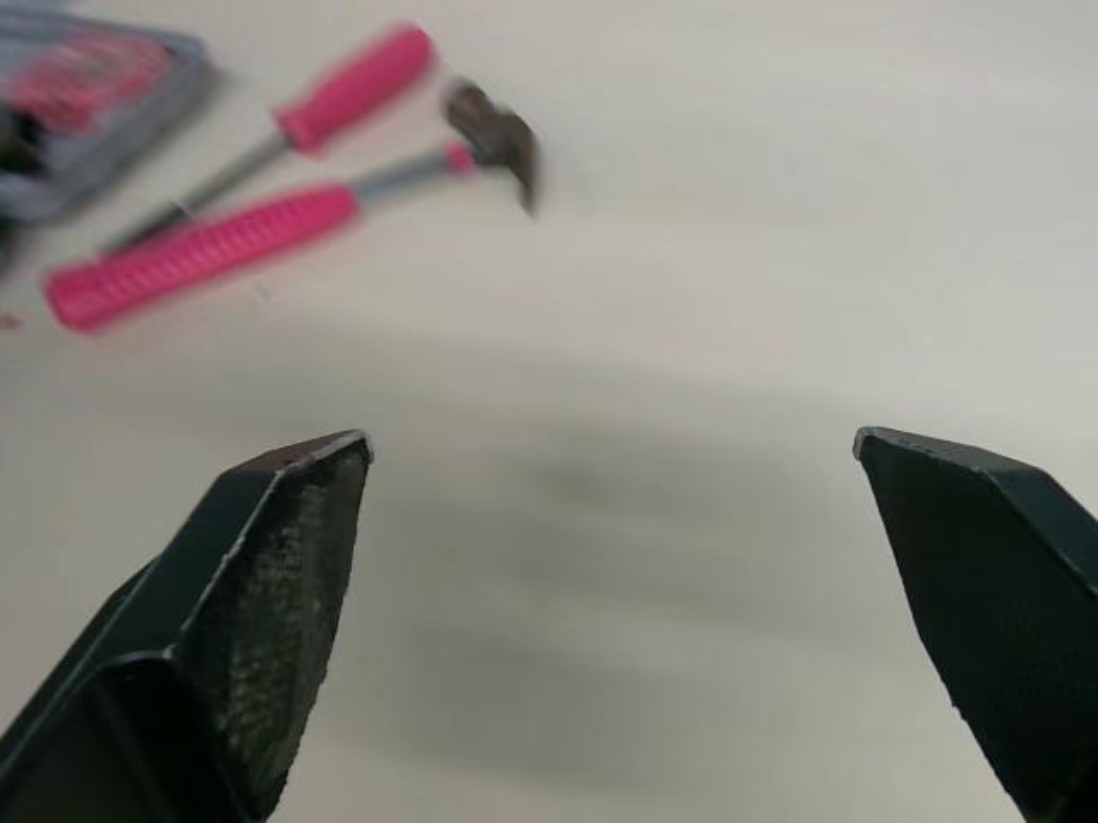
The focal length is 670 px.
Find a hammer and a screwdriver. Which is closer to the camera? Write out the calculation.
Hammer: pixel (90, 295), depth: about 20.7 cm
Screwdriver: pixel (390, 64), depth: about 27.5 cm
Depths: 20.7 < 27.5
Closer to the camera: hammer
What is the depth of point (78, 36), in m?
0.293
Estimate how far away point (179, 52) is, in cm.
28.2
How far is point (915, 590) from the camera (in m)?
0.086
